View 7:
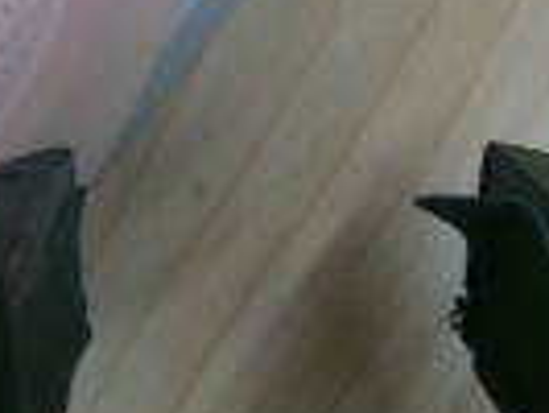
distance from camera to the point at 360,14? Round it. It's roughly 0.14 m from the lens.
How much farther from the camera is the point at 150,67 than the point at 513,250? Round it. The gap is 0.03 m.
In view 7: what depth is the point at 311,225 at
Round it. I'd estimate 0.13 m.
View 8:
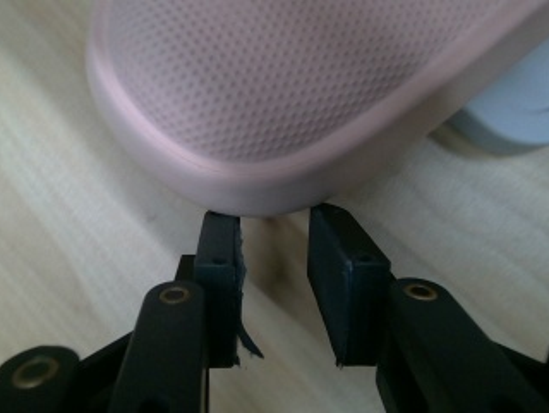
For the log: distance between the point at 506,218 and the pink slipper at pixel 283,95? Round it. Close to 0.09 m.
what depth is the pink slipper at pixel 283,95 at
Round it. 0.08 m or so.
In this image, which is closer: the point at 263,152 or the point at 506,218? That would be the point at 263,152.
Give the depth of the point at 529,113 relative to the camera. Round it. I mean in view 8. Somewhere near 0.12 m.
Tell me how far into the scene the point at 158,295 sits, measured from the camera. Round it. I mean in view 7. It's about 0.13 m away.
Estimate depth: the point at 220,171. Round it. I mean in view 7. About 0.13 m from the camera.
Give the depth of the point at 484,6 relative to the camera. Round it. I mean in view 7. Roughly 0.13 m from the viewpoint.
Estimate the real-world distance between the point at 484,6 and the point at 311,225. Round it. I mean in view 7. It's about 0.04 m.
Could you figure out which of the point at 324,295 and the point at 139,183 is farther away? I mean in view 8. Probably the point at 139,183.
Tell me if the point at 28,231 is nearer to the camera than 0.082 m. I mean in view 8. no
